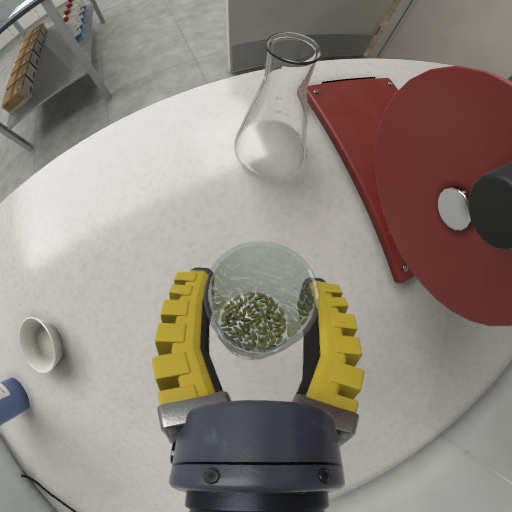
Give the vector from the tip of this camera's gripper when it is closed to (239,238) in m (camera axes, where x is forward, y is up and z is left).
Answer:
(0.132, 0.043, 0.018)

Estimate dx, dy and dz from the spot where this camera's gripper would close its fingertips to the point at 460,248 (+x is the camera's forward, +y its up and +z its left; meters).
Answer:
(0.003, 0.030, -0.133)

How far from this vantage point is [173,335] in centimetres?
8.4

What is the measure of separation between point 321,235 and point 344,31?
5.677 feet

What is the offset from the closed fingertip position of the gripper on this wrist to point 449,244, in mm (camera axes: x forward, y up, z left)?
(12, 33, -131)

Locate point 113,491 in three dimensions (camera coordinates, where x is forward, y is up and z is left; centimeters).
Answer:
(20.8, -36.6, 22.2)

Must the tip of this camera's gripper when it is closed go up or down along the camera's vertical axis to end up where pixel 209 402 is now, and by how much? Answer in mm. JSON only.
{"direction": "down", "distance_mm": 17}

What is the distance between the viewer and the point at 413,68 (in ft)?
0.97

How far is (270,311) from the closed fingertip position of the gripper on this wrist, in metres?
0.04

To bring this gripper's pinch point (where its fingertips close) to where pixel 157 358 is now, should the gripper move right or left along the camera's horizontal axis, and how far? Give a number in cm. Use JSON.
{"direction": "left", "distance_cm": 3.4}

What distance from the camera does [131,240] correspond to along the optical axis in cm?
24.5

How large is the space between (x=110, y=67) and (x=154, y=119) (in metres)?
1.84

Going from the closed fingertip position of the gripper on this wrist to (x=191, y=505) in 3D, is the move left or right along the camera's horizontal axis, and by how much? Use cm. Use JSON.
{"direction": "left", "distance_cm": 1.7}

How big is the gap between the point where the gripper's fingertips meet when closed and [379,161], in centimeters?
15.2

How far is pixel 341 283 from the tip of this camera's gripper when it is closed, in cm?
16.2

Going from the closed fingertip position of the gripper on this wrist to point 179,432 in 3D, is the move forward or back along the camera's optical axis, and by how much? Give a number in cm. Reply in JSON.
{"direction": "back", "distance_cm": 6.5}

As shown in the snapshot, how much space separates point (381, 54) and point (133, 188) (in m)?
2.04

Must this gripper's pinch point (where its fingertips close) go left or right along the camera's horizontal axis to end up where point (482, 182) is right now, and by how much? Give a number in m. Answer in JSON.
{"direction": "right", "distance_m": 0.060}

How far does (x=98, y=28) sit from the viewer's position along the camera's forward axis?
126.8 centimetres

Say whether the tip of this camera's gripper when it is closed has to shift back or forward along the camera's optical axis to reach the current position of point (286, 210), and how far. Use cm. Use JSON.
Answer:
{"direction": "forward", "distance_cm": 13.7}
